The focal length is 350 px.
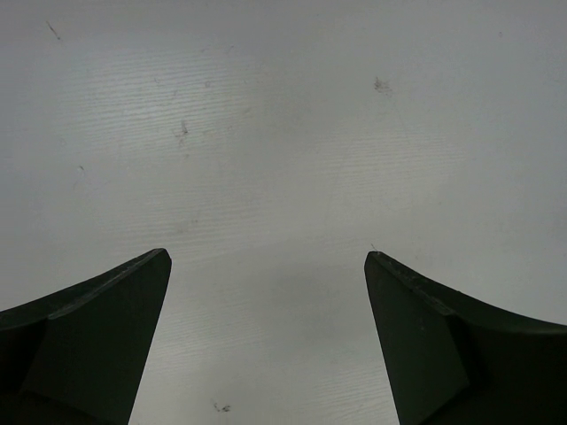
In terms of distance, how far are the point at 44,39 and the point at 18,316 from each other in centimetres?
30.6

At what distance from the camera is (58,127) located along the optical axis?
0.972 ft

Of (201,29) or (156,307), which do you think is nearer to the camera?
(156,307)

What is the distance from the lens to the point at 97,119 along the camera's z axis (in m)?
0.300

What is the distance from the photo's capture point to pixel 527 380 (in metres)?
0.056

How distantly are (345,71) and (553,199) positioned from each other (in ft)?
0.903

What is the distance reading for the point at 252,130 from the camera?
322mm

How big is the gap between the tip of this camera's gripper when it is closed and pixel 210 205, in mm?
186

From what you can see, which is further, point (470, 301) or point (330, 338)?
point (330, 338)

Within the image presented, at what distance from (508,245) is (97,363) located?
415mm

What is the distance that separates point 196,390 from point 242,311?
9.1 cm

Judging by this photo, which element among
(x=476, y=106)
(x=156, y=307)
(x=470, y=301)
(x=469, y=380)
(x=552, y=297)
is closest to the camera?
(x=469, y=380)

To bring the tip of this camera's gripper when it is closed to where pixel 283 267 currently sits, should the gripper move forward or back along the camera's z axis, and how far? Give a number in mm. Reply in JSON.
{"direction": "forward", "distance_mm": 192}

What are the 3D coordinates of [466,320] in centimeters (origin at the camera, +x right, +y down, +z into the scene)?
(4.0, 2.2, 7.3)

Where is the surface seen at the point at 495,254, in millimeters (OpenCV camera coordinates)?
(237, 40, 377)

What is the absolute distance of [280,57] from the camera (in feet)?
1.047

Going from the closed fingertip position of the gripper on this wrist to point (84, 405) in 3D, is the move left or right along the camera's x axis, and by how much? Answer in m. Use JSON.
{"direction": "left", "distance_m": 0.044}

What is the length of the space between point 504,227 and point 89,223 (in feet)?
1.383

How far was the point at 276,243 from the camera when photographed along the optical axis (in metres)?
0.337

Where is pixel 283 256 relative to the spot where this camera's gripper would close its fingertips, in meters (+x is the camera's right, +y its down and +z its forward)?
(0.009, 0.020, 0.190)

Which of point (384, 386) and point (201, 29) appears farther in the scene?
point (384, 386)

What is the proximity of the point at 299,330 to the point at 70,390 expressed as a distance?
0.288 metres

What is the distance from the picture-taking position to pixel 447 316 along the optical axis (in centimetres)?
7.8

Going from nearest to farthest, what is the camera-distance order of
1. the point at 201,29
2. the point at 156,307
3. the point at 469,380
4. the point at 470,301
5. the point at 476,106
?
the point at 469,380
the point at 470,301
the point at 156,307
the point at 201,29
the point at 476,106

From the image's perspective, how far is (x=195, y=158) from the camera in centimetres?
31.7

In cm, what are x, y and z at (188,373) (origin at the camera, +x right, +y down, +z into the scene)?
(-9.0, 15.2, 33.7)

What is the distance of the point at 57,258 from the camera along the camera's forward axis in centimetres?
30.7
